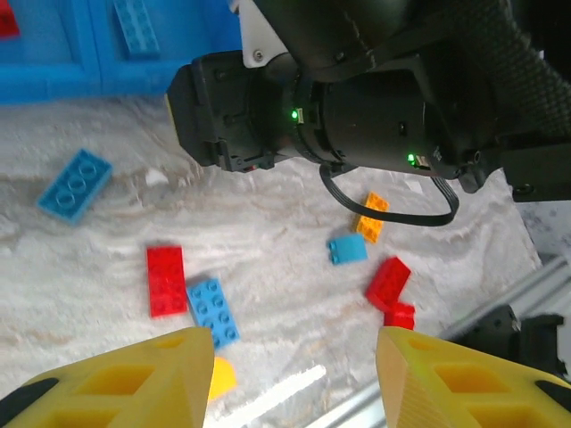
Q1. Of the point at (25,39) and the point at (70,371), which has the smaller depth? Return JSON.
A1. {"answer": "point at (70,371)"}

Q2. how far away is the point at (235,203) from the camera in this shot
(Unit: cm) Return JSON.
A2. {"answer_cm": 38.9}

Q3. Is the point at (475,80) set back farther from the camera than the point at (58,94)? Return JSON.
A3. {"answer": false}

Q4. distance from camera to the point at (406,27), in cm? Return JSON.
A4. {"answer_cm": 9.4}

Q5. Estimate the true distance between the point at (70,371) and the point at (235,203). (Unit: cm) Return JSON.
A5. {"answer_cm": 32.6}

